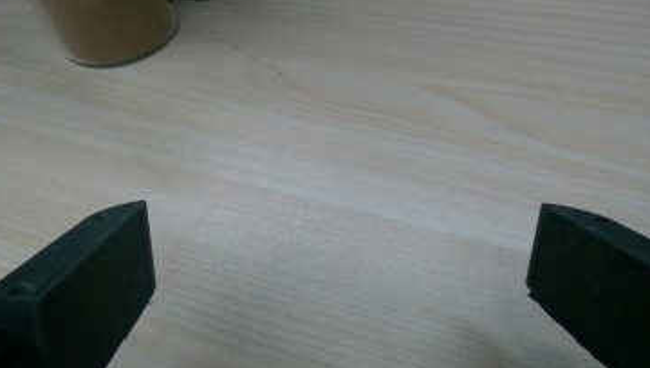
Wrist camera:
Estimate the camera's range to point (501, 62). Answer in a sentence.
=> The distance between the lens and point (501, 62) is 24.6 cm.
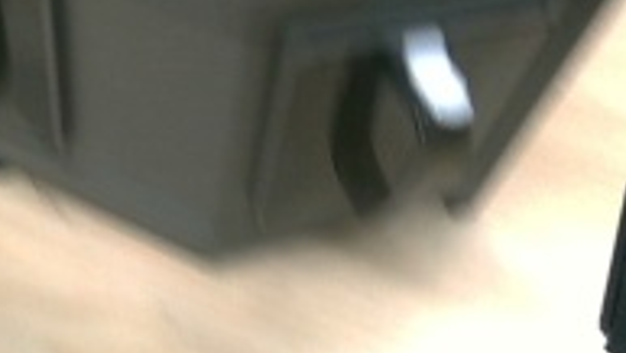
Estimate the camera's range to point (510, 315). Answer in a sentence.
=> The distance between the lens and point (510, 315) is 29.1 cm.
